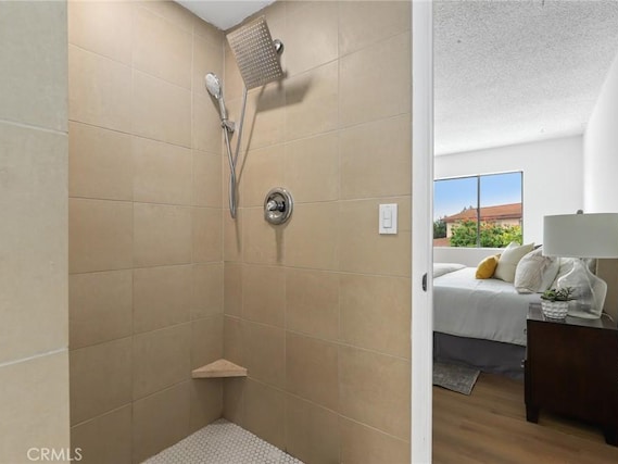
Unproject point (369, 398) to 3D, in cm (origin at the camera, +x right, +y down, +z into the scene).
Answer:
(24, 66, 137)

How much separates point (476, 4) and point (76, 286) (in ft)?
8.46

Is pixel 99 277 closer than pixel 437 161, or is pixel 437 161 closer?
pixel 99 277

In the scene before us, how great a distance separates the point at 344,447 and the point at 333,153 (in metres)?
1.23

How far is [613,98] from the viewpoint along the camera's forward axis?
2.85m

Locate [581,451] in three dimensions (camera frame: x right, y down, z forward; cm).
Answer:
(141, 114, 184)

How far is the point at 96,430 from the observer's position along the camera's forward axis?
4.45 ft

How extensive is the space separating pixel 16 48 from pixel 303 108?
4.08 ft

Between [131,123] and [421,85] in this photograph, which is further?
[131,123]

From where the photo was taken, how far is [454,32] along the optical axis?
2.35 m

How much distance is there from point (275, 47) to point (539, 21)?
1.87 meters

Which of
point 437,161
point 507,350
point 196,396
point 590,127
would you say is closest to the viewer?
point 196,396

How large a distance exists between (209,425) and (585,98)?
447 cm

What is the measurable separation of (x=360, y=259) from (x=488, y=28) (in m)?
1.99

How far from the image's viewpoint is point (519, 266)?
3096 millimetres

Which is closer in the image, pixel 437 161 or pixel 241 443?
pixel 241 443

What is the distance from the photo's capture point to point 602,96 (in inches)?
132

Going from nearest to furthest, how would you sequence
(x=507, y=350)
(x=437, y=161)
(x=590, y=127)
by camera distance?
(x=507, y=350) → (x=590, y=127) → (x=437, y=161)

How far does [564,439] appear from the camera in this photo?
193cm

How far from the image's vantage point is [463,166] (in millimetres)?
6004

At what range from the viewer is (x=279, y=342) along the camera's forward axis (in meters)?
1.65

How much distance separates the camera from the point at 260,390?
1.72m

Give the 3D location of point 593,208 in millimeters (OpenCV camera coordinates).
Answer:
(3192, -268, 3977)
